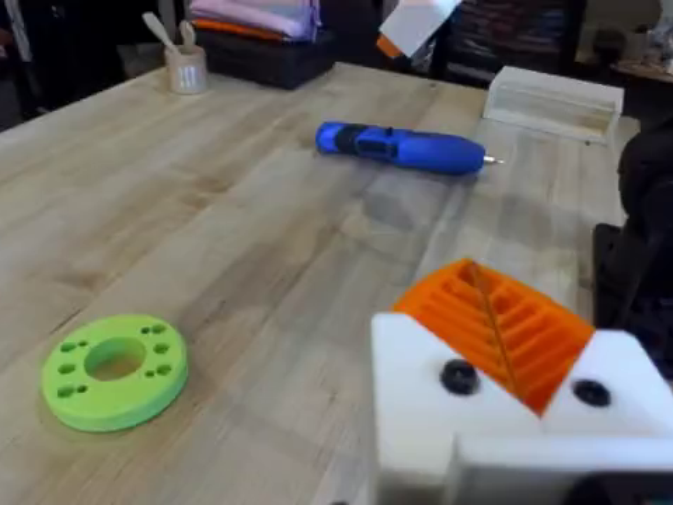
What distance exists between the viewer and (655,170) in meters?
0.376

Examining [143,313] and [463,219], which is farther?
[463,219]

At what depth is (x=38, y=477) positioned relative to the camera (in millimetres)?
290

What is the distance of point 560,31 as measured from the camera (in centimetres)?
156.8

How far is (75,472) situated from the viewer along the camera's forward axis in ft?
0.964

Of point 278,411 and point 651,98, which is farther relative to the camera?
point 651,98

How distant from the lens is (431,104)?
813mm

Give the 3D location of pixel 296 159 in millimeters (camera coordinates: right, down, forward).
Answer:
(-49, -114, 628)

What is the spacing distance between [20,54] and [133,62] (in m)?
0.532

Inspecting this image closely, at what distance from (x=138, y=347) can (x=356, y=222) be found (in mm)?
251

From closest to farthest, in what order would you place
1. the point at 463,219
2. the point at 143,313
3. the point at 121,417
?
1. the point at 121,417
2. the point at 143,313
3. the point at 463,219

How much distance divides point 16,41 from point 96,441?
251.1 cm

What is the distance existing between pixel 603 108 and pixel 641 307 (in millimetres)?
427

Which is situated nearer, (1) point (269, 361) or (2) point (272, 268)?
(1) point (269, 361)

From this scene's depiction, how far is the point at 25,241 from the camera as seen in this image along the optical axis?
46.3cm

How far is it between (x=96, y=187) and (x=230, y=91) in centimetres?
32.3

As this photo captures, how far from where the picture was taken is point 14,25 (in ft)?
7.122

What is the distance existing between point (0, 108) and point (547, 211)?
2.951m

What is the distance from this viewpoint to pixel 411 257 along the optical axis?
0.482 m

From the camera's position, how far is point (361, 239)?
500 mm

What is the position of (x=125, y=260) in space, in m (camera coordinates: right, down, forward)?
(-0.185, 0.007, 0.451)

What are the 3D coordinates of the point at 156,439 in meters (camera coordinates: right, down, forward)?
(-0.110, 0.115, 0.313)

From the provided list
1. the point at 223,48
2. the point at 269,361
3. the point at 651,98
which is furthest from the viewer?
the point at 651,98
